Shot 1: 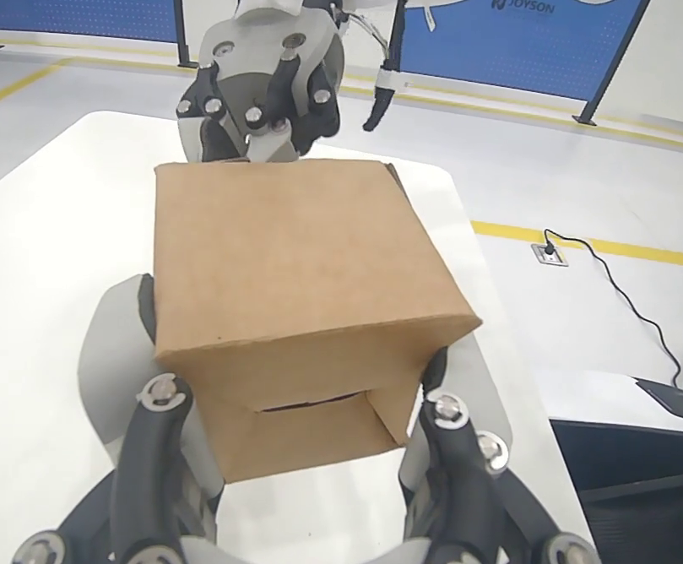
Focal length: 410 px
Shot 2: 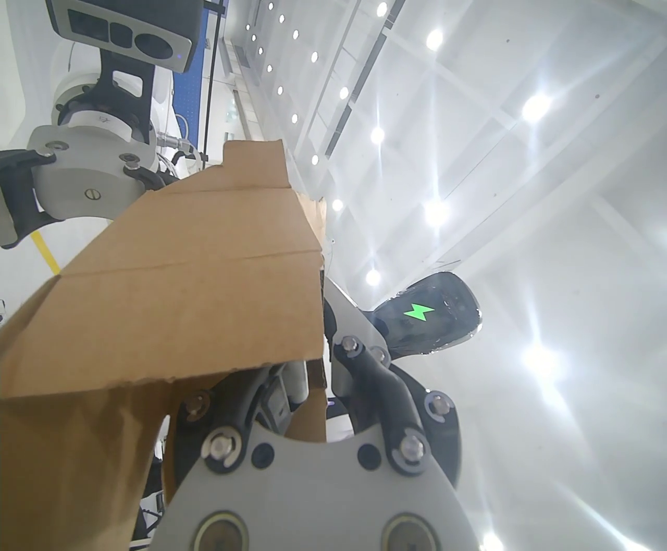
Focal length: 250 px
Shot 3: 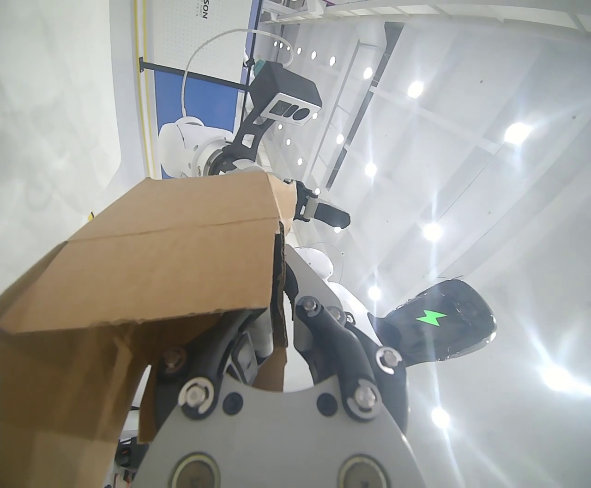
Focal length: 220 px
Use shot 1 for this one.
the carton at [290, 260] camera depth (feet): 0.4
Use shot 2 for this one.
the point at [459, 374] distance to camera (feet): 13.1
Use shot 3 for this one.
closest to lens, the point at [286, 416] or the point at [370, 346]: point at [286, 416]
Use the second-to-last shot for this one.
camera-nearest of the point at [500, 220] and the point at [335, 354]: point at [335, 354]
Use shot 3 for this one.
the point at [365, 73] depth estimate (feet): 16.6
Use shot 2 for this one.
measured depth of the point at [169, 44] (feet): 0.4
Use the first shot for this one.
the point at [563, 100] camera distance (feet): 10.1
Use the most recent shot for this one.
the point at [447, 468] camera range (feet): 10.1
